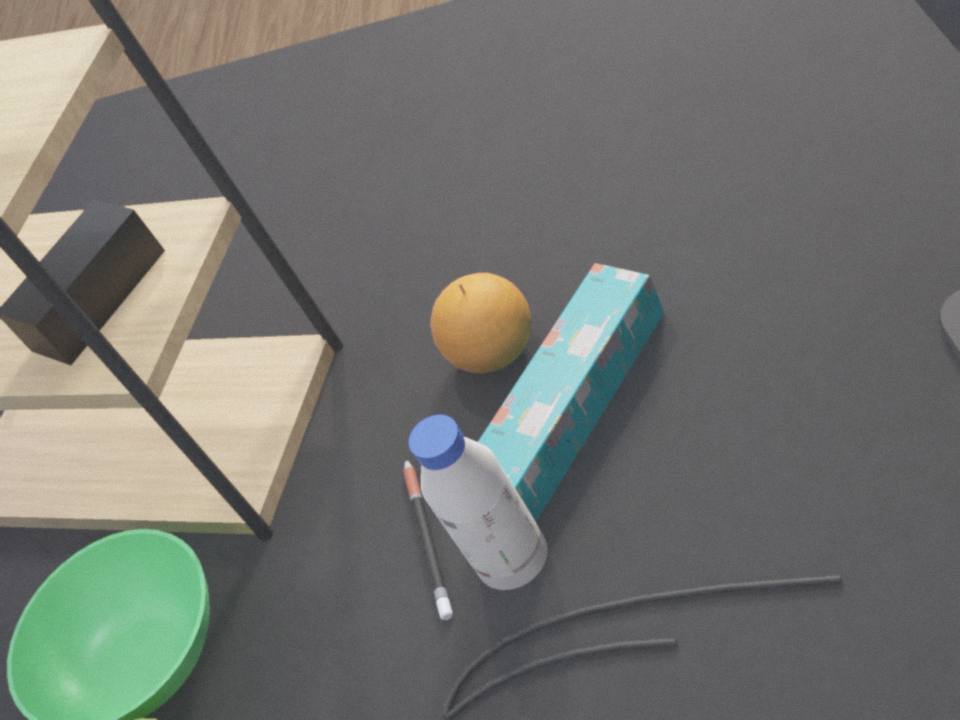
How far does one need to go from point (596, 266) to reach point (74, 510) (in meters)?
0.432

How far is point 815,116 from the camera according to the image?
3.452 feet

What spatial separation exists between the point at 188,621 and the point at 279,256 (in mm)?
263

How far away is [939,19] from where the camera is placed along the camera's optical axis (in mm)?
894

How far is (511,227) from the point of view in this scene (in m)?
1.096

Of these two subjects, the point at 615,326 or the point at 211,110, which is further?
the point at 211,110

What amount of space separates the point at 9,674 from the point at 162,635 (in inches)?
3.99

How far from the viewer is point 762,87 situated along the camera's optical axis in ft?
3.587

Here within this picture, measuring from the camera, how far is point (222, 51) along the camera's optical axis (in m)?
3.183

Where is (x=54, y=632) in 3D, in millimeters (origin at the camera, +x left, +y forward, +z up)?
(294, 963, -188)

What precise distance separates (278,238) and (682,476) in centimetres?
46.1

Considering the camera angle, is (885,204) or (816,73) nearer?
(885,204)

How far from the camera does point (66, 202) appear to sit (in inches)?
52.92

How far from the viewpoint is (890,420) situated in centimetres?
86.2

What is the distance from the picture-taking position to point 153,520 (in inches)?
39.91

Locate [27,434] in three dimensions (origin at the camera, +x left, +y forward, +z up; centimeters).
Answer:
(36.4, 112.4, -6.0)

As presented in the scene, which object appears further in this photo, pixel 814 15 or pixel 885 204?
pixel 814 15
